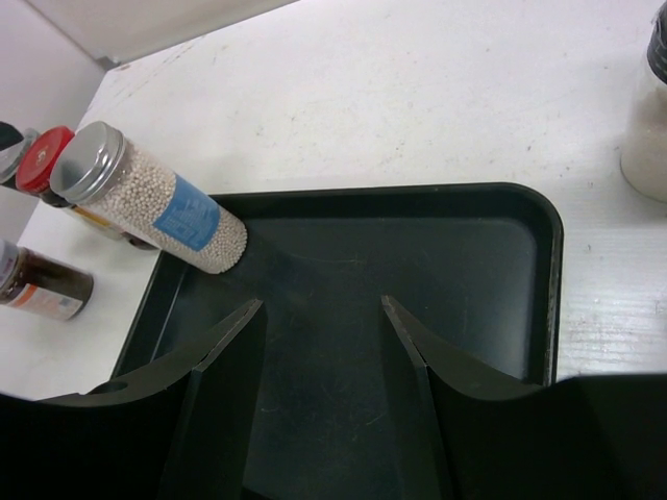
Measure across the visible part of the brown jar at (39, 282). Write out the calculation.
True span ≈ 5.9 cm
Endpoints: (29, 312), (49, 258)
Span in the image = √((49 - 29)² + (312 - 258)²) = 58 px
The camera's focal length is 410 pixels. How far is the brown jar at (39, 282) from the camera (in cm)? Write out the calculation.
Distance = focal length × true span / span in the image = 410 × 5.9 / 58 = 41.7 cm
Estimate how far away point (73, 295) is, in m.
0.446
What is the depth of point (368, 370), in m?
0.279
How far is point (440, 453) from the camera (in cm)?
6.2
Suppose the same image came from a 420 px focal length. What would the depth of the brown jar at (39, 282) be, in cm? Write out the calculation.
Distance = focal length × true span / span in the image = 420 × 5.9 / 58 = 42.7 cm
